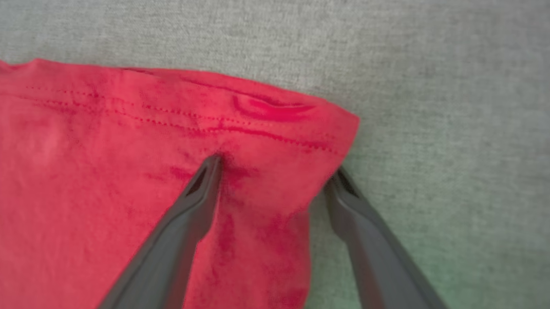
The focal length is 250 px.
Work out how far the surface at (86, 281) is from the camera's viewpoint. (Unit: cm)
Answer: about 10.2 centimeters
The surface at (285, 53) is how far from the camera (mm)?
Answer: about 98 millimeters
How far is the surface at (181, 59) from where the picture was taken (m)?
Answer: about 0.105 meters
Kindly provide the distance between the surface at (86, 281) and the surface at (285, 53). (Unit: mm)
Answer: about 127 millimeters
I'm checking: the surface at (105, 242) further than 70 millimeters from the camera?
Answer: yes
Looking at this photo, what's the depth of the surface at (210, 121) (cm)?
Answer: about 9.7 centimeters
